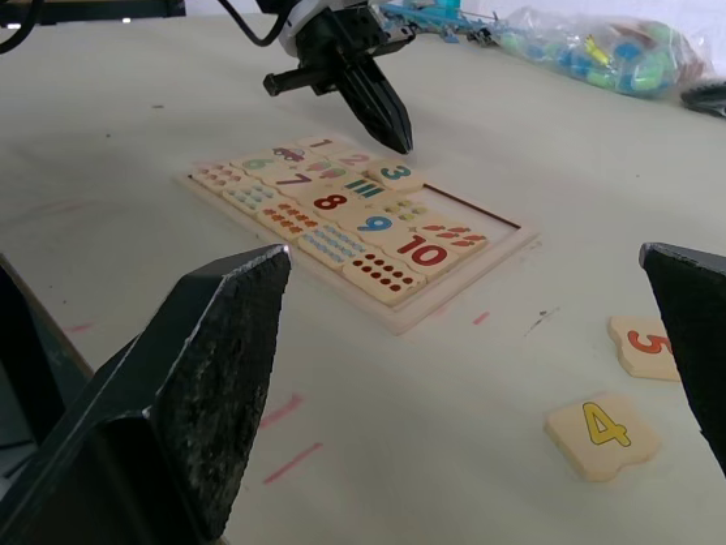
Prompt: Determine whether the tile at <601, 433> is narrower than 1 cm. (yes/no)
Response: no

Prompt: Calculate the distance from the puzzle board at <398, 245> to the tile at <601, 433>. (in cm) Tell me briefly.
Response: My estimate is 13.9 cm.

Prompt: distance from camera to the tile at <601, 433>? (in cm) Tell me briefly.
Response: The tile at <601, 433> sits about 18.5 cm away.

